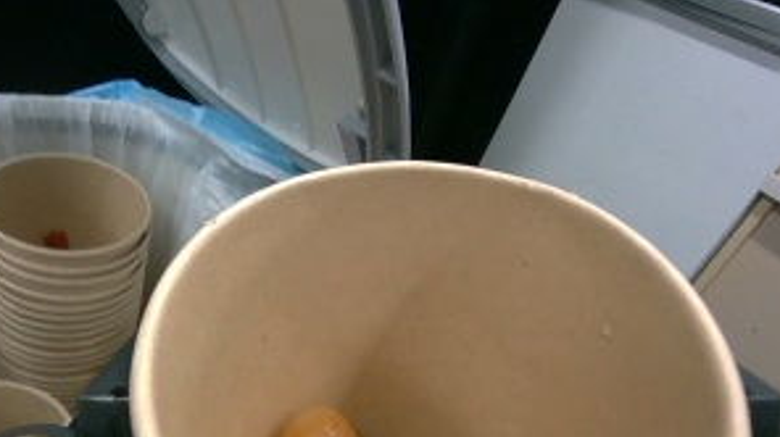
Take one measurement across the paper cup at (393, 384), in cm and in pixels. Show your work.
True span: about 7.3 cm
Opposite edges: (132, 386), (738, 382)
Apparent span = sqrt((738 - 132)^2 + (386 - 382)^2) = 606 px
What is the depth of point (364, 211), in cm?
10.1
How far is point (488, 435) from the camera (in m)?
0.13
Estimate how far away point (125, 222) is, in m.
0.29
